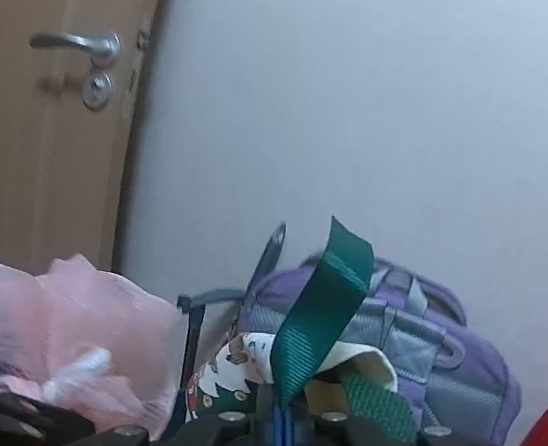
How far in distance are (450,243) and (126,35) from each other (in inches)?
20.88

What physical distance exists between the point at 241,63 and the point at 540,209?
449 millimetres

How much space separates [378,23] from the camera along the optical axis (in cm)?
56.9

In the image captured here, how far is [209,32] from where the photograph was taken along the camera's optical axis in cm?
68.9

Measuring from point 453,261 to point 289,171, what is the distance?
247mm

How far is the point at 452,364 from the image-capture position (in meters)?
0.388

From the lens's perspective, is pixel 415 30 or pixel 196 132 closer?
pixel 415 30

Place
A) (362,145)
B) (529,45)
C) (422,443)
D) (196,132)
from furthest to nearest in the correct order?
1. (196,132)
2. (362,145)
3. (529,45)
4. (422,443)

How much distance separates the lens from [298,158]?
63.9 centimetres

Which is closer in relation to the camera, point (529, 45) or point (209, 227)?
point (529, 45)

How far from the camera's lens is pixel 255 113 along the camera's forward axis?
665mm

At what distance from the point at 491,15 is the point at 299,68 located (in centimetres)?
26.4

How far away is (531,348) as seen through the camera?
1.639 feet

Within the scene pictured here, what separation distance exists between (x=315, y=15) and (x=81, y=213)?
1.481 ft

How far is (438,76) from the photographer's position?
0.541m

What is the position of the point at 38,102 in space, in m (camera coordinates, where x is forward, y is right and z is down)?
(0.697, -0.382, -0.207)

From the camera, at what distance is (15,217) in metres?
0.744

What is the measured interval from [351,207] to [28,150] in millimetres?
529

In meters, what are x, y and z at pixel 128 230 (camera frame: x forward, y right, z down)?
(0.800, -0.252, 0.009)

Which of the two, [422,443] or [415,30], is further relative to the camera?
[415,30]

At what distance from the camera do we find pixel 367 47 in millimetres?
580

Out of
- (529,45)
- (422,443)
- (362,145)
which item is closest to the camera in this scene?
(422,443)

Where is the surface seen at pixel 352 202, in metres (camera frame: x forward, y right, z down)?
(0.607, 0.100, -0.027)
